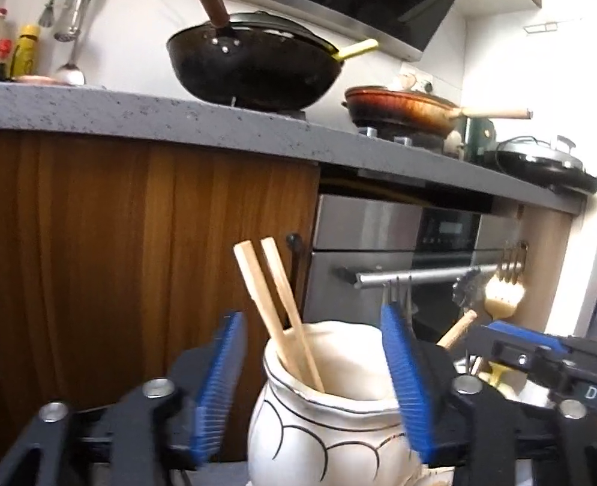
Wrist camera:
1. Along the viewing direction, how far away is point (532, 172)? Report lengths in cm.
approx. 83.3 cm
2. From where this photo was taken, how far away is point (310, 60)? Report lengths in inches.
approx. 23.3 in
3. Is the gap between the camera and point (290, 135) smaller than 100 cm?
yes
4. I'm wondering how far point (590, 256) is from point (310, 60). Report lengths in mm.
approx. 1062 mm
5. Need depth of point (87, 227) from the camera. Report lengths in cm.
approx. 34.2 cm
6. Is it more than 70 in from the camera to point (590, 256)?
no
